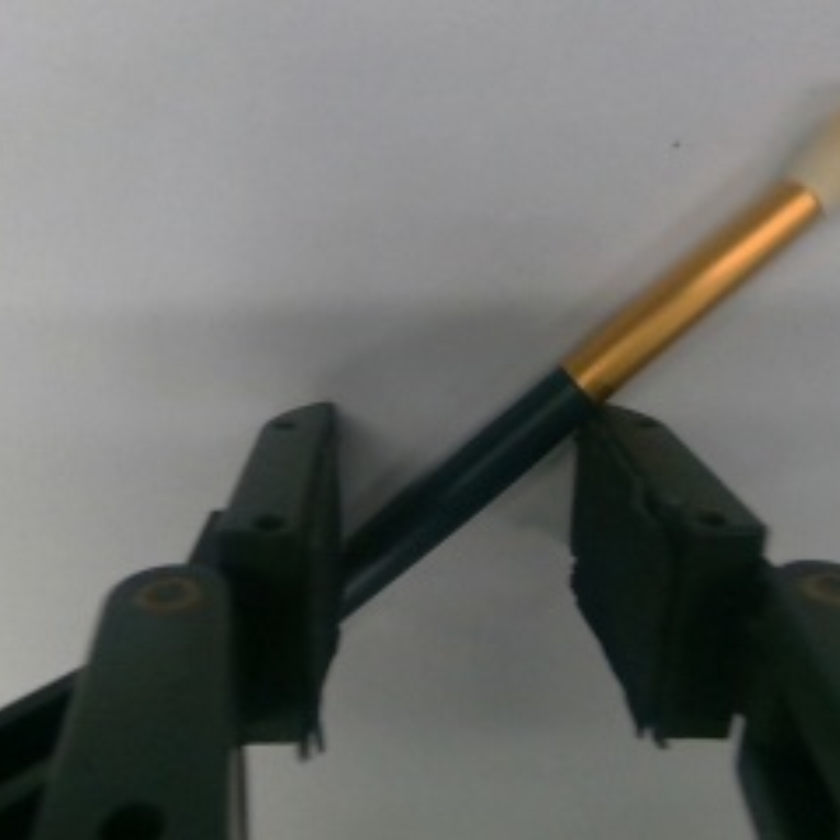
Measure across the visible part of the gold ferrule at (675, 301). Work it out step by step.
Real span ≈ 3.8 cm
Edges: (577, 384), (807, 190)
Apparent span = √((807 − 577)² + (384 − 190)²) = 301 px
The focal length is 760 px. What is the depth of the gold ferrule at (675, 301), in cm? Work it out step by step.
Distance from the camera = focal length × real span / apparent span = 760 × 3.8 / 301 = 9.6 cm
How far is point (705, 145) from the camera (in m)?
0.094
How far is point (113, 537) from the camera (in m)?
0.111
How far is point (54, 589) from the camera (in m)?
0.114
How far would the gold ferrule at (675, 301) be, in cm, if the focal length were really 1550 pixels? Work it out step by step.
Distance from the camera = focal length × real span / apparent span = 1550 × 3.8 / 301 = 19.6 cm
